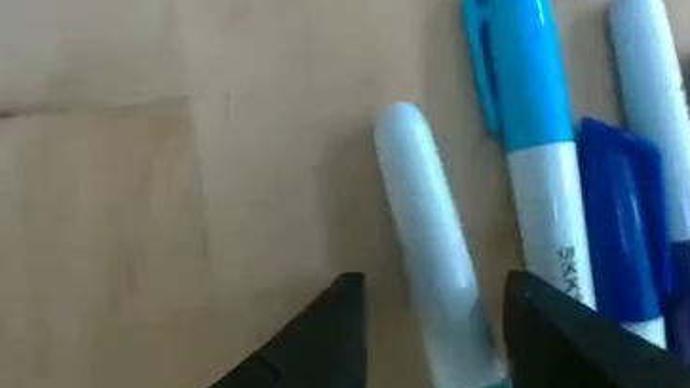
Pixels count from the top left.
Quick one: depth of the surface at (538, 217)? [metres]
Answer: Maybe 0.108 metres.
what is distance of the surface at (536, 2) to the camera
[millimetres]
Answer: 111 millimetres or so.
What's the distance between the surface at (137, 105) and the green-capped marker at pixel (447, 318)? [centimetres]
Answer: roughly 6.5 centimetres
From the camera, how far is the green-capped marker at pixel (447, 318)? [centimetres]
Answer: I'd say 10.5 centimetres.
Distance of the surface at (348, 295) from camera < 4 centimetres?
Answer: No
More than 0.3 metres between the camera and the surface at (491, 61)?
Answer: No
